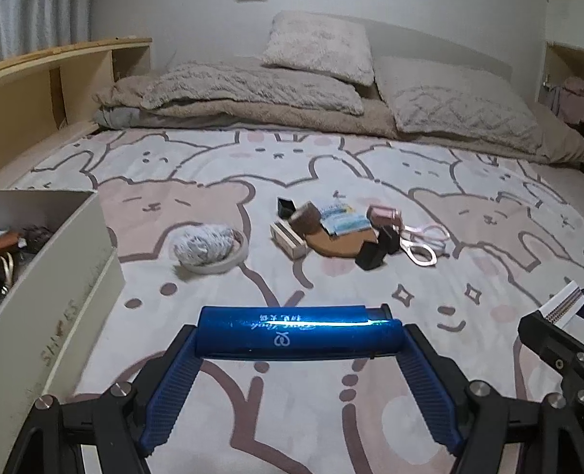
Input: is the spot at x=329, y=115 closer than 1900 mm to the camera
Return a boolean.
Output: True
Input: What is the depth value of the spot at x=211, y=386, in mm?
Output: 213 mm
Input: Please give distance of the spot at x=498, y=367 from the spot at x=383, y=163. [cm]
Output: 50.2 cm
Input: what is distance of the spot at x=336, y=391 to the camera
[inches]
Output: 8.5 in
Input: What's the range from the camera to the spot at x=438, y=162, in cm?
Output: 68.4 cm
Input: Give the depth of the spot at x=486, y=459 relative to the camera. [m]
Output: 0.040 m
